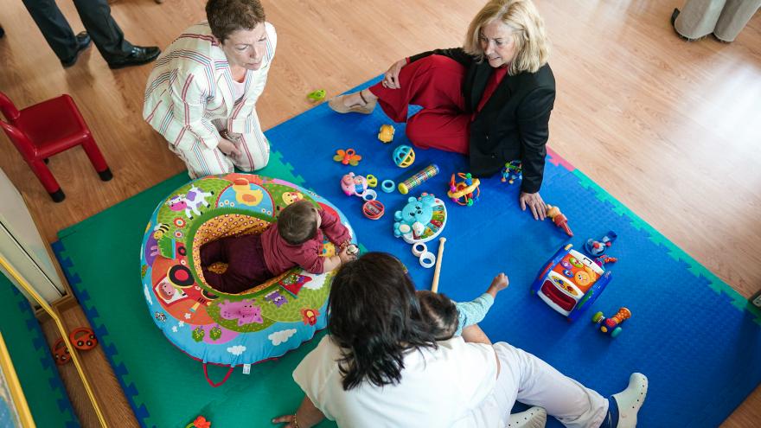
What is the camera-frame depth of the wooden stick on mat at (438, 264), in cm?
214.2
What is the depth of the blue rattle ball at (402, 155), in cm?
247.7
